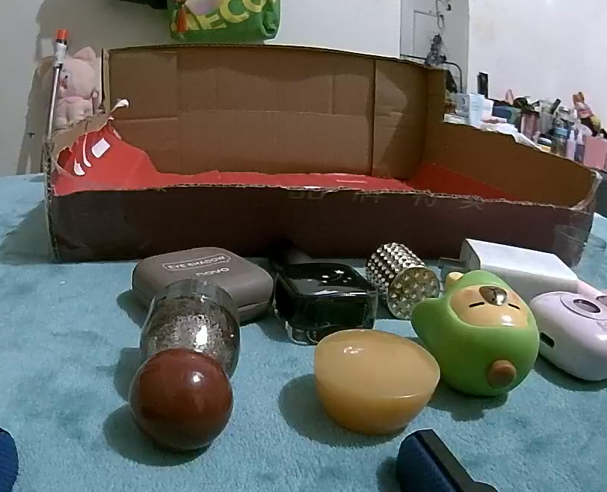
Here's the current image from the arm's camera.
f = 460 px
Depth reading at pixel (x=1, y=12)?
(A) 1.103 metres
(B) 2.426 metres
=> A
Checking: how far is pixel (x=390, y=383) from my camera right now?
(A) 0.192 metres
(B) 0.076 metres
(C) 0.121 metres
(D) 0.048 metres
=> C
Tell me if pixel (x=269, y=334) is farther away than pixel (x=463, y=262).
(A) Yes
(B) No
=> B
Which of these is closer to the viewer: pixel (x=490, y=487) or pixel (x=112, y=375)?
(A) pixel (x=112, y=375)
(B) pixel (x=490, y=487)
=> B
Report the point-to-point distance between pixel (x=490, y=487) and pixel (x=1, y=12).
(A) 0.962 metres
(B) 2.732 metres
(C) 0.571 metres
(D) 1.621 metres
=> D
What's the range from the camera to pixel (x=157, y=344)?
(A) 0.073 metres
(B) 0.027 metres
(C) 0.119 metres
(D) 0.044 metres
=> C
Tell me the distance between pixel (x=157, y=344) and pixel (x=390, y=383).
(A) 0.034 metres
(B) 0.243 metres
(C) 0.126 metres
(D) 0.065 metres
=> D
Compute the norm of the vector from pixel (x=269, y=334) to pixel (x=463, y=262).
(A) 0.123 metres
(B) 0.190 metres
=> A
